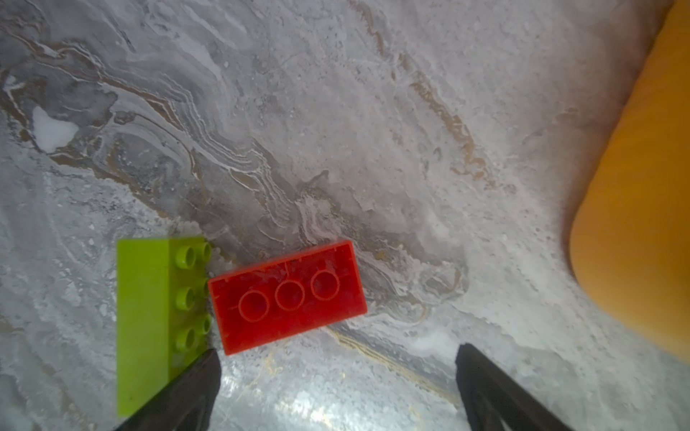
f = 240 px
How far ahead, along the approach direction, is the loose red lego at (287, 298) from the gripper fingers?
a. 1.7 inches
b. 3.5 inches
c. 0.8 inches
c.
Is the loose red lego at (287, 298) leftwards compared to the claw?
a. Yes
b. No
a.
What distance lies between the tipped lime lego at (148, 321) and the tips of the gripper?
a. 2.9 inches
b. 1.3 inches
a.
